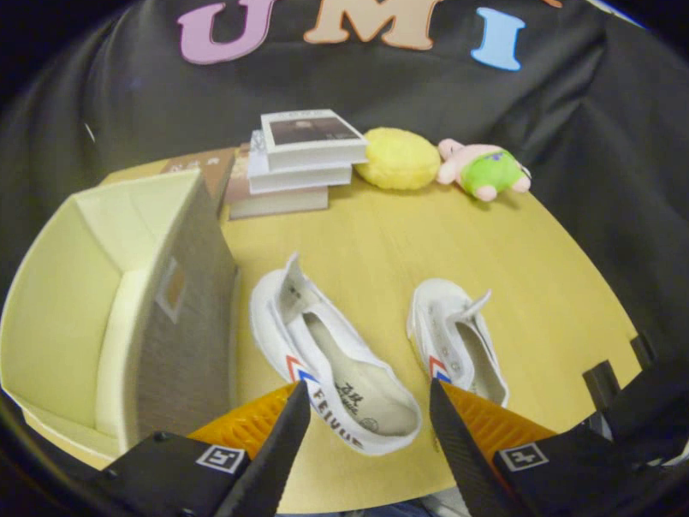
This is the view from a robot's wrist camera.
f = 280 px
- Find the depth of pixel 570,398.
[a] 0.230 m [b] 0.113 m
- a
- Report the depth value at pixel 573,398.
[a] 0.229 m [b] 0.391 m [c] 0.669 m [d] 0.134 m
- a
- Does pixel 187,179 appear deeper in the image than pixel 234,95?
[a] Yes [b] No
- b
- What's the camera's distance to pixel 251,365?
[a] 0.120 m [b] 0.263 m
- b
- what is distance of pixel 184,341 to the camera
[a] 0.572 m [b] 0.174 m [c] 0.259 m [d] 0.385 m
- b
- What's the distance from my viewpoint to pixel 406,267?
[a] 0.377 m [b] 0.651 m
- a
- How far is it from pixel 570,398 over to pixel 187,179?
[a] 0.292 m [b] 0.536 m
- b
